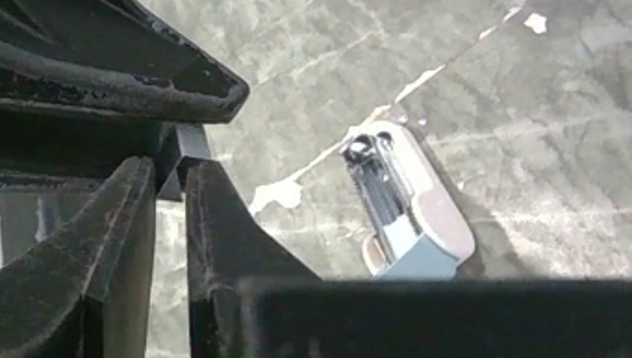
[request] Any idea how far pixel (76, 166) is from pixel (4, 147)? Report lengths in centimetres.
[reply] Around 1.4 cm
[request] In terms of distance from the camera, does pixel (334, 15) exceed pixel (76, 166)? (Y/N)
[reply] Y
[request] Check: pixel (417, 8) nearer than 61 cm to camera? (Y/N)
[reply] Y
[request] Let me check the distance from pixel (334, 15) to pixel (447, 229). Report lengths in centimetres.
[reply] Around 11.4 cm
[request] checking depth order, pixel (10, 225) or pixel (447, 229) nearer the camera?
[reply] Pixel (447, 229)
